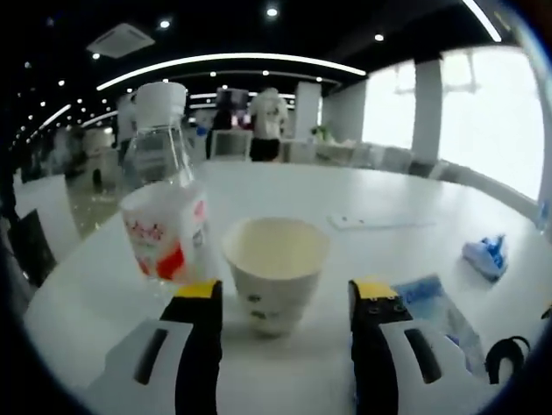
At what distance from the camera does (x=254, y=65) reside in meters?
3.708

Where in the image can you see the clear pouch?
(431,304)

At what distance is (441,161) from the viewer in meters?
0.886

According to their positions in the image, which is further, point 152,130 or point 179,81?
point 179,81

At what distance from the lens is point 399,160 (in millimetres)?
1911

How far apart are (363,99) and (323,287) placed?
483.9 centimetres

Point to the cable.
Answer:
(494,358)

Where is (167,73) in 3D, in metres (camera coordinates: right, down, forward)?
(-2.903, -3.468, 3.300)

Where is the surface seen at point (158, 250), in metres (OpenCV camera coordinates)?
(-0.066, 0.024, 0.087)

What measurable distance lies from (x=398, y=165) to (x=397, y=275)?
2311 mm

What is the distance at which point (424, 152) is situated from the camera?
6.816ft

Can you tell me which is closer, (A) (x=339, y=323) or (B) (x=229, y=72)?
(A) (x=339, y=323)

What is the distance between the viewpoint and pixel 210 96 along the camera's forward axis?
4633 millimetres

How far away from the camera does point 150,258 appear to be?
0.288 ft

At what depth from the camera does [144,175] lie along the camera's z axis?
0.078m

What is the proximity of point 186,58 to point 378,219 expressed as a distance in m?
4.306

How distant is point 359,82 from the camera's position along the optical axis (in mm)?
3583

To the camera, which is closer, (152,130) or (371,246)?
(152,130)

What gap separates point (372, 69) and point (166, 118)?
4738 millimetres
